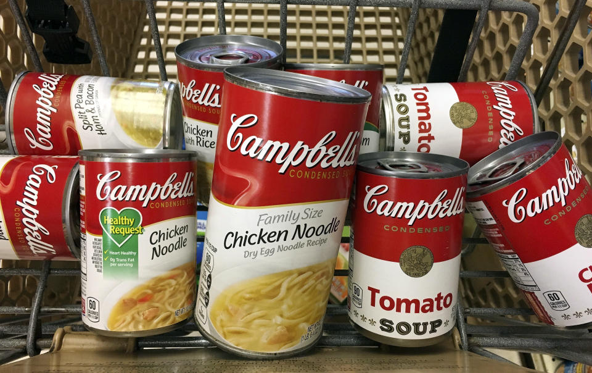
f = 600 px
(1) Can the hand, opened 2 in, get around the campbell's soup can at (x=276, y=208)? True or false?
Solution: False.
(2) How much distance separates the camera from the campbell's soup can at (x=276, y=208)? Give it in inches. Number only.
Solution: 11.6
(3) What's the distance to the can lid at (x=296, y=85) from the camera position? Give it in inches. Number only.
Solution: 12.6
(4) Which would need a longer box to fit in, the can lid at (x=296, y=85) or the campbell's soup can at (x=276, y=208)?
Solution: campbell's soup can
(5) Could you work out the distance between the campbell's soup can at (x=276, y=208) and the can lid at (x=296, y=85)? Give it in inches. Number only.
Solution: 2.8
